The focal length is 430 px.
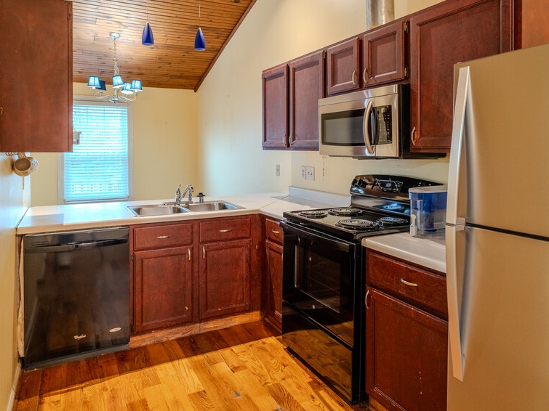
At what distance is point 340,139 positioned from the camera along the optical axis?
2657 mm

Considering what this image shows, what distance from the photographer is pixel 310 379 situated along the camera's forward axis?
2.53 metres

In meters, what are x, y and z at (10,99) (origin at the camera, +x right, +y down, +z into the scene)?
(-1.27, -0.51, 2.14)

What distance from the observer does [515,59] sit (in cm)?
122

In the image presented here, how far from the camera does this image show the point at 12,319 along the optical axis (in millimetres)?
2400

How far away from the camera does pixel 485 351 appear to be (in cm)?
136

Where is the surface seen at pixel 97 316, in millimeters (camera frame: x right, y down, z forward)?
(-1129, 714, 2820)

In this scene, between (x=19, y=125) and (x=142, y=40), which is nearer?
(x=19, y=125)

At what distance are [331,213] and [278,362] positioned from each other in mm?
1006

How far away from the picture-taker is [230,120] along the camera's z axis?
562cm

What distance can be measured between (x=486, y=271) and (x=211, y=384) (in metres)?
1.76

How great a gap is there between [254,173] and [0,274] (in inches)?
129

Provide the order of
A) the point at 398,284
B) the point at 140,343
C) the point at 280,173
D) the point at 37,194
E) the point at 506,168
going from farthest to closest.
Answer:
1. the point at 37,194
2. the point at 280,173
3. the point at 140,343
4. the point at 398,284
5. the point at 506,168

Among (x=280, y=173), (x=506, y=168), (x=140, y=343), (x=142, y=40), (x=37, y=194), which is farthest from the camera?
(x=37, y=194)

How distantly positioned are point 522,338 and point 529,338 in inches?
0.9

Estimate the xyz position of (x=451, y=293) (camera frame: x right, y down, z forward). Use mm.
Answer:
(590, 295, 1432)

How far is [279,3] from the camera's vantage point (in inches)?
168

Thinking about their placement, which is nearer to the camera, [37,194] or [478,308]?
[478,308]

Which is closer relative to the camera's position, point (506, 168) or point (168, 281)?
point (506, 168)

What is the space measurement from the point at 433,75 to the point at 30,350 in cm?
275

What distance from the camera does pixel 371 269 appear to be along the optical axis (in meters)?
2.09

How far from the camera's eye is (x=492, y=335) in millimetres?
1333

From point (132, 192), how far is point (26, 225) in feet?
14.3
